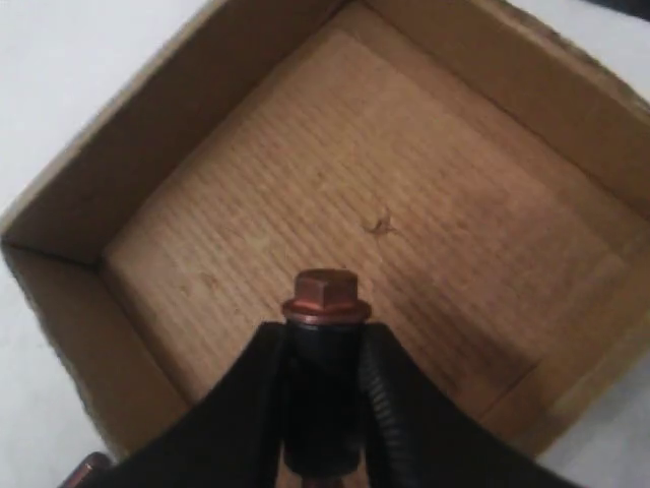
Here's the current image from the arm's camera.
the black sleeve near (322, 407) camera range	105 mm.
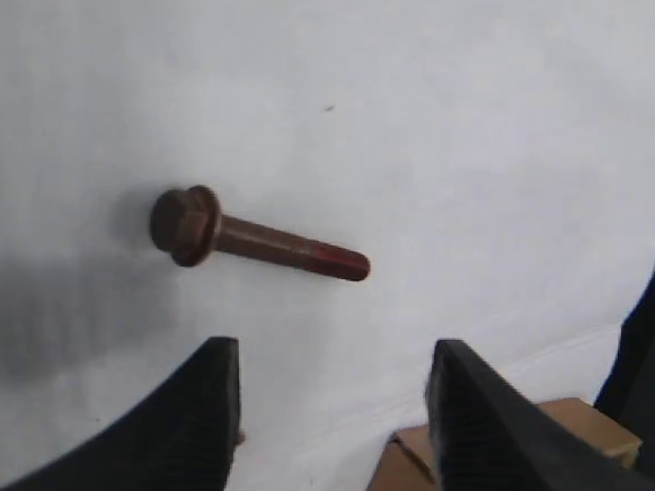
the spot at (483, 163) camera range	204 mm.
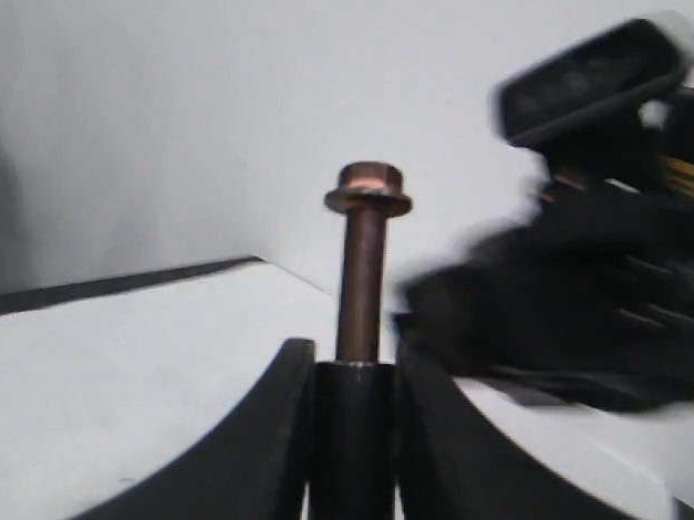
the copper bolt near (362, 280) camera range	119 mm.
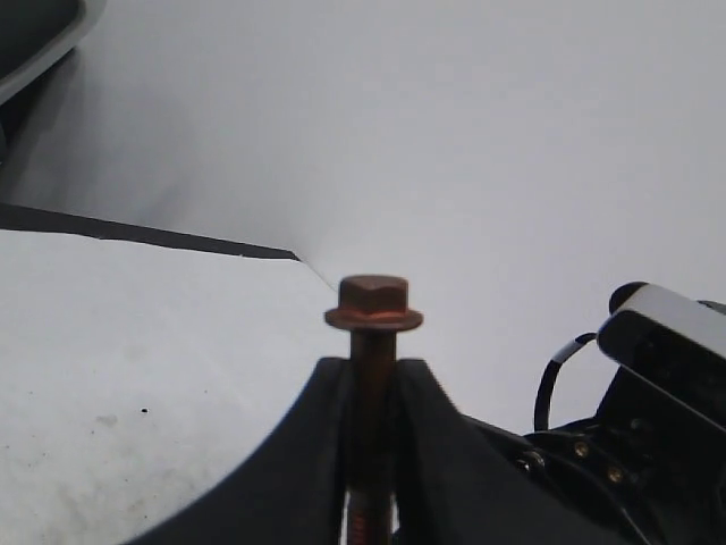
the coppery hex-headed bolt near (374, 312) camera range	111 mm.
